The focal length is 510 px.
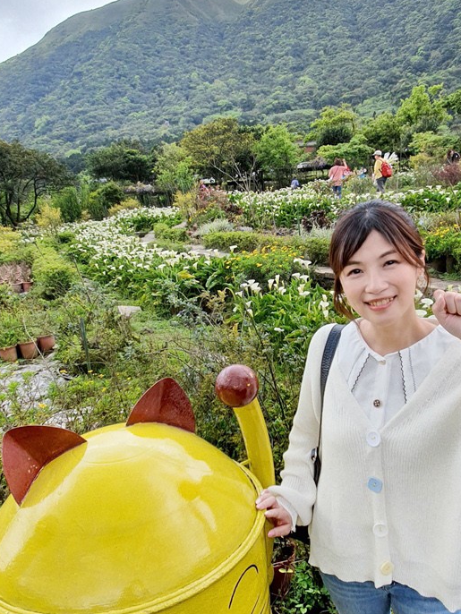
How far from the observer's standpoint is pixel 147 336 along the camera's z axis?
4.98 m

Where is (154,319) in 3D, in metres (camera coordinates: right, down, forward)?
(-1.00, 0.21, 7.00)

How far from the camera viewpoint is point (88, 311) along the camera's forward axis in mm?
6011

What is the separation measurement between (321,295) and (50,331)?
3710mm

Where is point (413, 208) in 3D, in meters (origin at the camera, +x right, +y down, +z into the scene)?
(4.23, -2.20, 11.85)

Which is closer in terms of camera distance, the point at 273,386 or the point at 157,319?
the point at 273,386

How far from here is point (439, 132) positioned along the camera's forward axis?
3247 cm

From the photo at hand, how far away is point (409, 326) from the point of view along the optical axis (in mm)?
1135

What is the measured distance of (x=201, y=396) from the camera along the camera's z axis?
2.99 metres

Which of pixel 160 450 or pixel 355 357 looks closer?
pixel 160 450

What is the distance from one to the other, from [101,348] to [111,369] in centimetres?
80

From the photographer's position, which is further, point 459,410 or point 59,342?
point 59,342

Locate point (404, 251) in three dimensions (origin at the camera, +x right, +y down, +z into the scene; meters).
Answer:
(0.37, -0.11, 1.08)

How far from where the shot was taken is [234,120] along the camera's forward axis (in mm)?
38456

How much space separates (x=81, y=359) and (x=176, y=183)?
26.3m

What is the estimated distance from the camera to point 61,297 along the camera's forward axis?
8.91 m

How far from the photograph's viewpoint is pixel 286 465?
1206 mm

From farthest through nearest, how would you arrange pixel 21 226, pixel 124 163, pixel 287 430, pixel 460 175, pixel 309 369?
pixel 124 163 > pixel 21 226 > pixel 460 175 > pixel 287 430 > pixel 309 369

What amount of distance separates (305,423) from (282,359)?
2388 millimetres

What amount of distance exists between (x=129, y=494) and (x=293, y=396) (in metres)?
2.24

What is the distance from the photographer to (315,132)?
140ft

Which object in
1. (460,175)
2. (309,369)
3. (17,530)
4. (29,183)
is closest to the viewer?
(17,530)

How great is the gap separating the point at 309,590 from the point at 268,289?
4727mm
